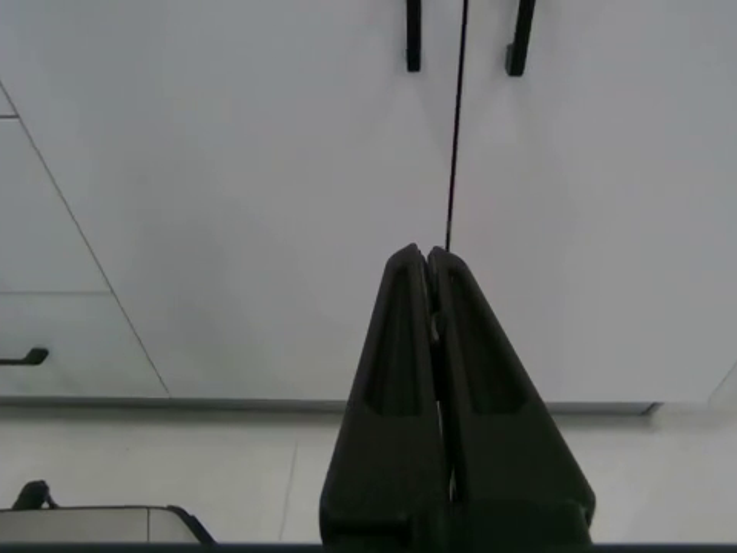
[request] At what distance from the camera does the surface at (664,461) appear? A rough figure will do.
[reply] 684 mm
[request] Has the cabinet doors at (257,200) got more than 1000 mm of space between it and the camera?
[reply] no
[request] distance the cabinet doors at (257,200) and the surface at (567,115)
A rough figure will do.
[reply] 281 mm
